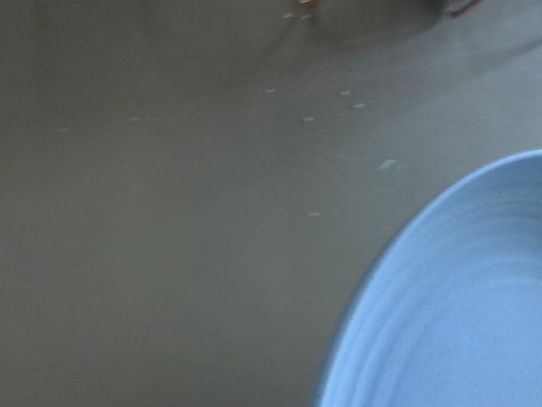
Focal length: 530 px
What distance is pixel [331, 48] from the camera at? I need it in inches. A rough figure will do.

about 12 in

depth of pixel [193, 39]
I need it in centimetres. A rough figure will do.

about 28 cm

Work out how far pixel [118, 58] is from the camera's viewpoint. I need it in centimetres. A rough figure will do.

about 26 cm

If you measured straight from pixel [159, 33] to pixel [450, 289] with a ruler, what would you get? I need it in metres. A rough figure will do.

about 0.19 m

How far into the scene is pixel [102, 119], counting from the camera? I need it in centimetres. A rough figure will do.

about 26 cm

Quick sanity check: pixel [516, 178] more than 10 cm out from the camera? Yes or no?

yes

